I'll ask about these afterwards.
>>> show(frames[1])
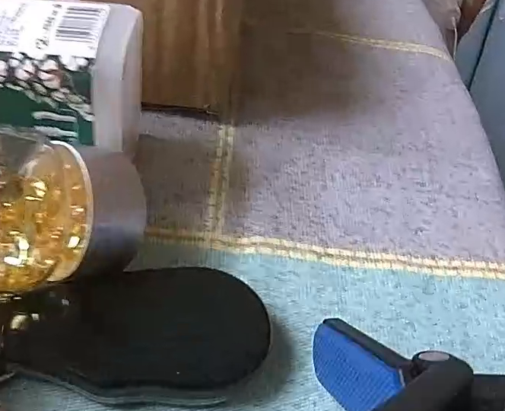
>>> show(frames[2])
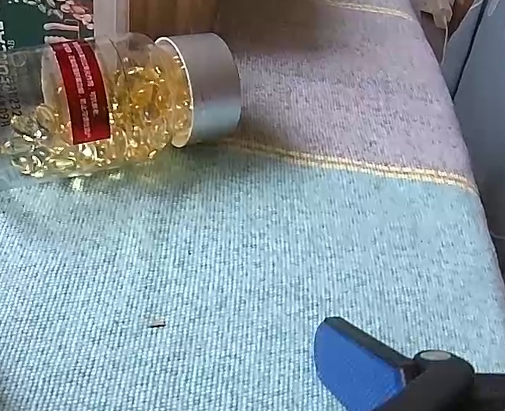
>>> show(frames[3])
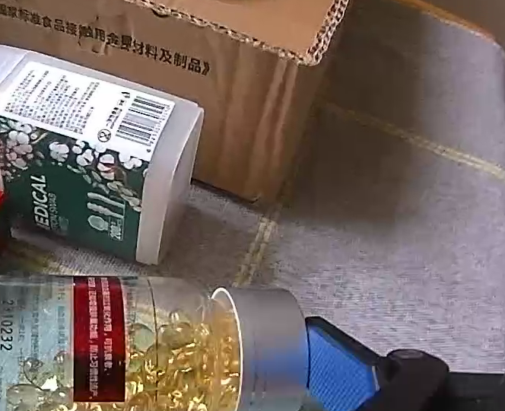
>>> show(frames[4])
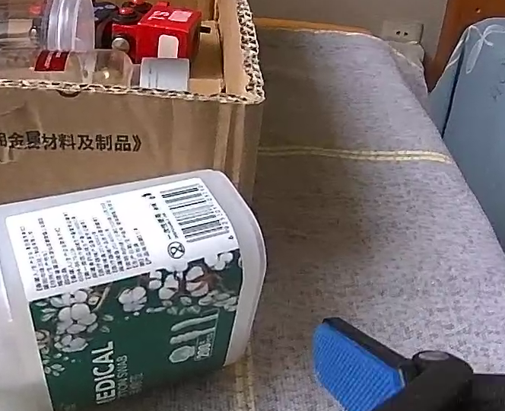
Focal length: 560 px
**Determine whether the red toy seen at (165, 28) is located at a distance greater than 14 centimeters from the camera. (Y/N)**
Y

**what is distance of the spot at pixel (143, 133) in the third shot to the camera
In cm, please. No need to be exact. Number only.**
17

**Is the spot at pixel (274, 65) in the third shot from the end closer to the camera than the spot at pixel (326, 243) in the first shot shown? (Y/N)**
N

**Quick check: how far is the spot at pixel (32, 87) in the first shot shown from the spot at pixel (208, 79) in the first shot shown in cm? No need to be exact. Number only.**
8

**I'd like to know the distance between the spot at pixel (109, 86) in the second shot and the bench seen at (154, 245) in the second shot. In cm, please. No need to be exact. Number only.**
5

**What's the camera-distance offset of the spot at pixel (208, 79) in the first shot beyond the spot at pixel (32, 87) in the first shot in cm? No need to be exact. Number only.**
6

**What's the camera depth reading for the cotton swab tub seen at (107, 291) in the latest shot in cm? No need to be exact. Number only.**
12

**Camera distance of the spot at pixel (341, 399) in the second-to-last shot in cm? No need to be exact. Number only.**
12

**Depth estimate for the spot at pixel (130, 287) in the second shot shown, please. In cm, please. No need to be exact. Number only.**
16

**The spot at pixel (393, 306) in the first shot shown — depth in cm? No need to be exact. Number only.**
18

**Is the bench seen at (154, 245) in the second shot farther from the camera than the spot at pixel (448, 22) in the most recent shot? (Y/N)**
N

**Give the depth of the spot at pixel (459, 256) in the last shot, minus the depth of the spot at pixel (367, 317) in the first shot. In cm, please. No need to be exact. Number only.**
6

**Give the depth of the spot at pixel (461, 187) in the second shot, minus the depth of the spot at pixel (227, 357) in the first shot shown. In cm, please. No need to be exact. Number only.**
8

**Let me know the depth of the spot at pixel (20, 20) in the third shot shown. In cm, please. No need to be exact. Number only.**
20

